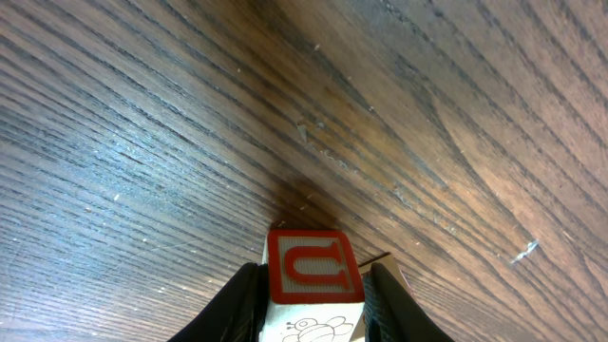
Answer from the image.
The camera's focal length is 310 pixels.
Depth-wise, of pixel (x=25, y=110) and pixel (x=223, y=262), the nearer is pixel (x=25, y=110).
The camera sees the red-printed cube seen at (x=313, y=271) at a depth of 9.3 centimeters.
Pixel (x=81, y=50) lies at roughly 7.1 centimeters from the camera.
